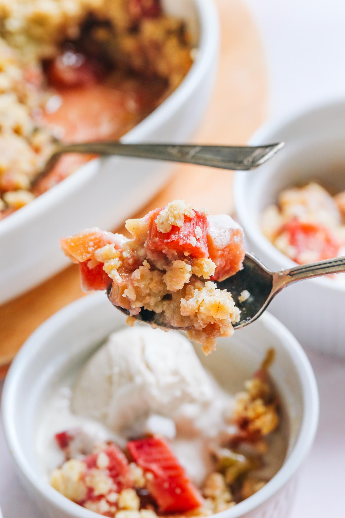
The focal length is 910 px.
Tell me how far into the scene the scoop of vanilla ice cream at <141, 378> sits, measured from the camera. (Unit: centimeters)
31.7 centimeters.
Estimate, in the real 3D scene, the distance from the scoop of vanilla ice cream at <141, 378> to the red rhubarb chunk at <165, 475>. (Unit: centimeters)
3.5 centimeters.
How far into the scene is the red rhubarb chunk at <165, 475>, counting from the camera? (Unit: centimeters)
30.1 centimeters.
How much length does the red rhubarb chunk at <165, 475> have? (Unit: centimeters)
2.8 centimeters.
